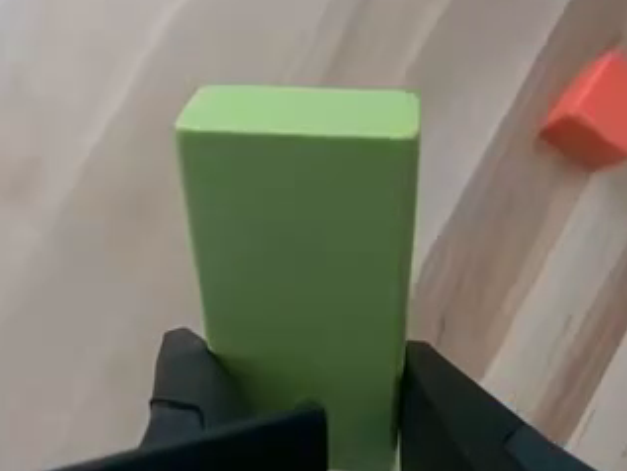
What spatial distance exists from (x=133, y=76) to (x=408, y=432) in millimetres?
200

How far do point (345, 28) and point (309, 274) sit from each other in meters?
0.195

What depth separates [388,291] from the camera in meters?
0.084

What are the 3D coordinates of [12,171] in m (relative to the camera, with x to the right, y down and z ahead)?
(-0.112, -0.024, 0.242)

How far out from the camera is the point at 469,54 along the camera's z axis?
25.9 cm

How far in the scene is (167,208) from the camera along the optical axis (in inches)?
9.64

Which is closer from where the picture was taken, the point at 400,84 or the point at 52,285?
the point at 52,285

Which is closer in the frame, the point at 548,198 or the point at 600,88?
the point at 600,88

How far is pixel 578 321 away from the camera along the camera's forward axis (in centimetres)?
25.1

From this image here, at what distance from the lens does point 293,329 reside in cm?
8.8

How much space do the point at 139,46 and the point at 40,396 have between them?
13.6cm

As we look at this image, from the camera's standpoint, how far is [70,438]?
0.231m

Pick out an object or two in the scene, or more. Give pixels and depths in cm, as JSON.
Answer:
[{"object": "red cube", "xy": [604, 107], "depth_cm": 23.0}, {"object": "green bar", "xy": [299, 260], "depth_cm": 8.2}]

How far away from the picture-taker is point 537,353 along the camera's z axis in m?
0.248

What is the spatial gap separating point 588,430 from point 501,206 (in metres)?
0.095

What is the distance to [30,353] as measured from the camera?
232 millimetres

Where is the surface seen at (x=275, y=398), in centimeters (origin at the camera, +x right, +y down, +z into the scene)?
(-0.5, 2.4, 9.3)
